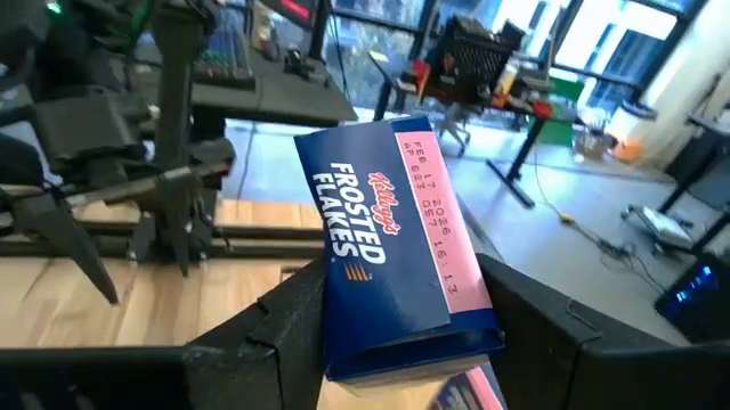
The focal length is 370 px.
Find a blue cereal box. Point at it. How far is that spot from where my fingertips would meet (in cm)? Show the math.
Where the fingertips would meet: pixel (408, 268), depth ≈ 10.9 cm
Blue cereal box: pixel (412, 329), depth ≈ 8.0 cm
Ahead = object depth − fingertip depth = 8.0 − 10.9 = -2.9 cm
Right of the fingertips ≈ -0.2 cm
Down from the fingertips ≈ 0.9 cm
Distance = √(ahead² + right² + down²) = √((-2.9)² + (-0.2)² + 0.9²) = 3.0 cm
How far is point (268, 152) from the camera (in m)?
2.654
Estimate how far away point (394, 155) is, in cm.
10.4
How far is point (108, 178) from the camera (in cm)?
26.7
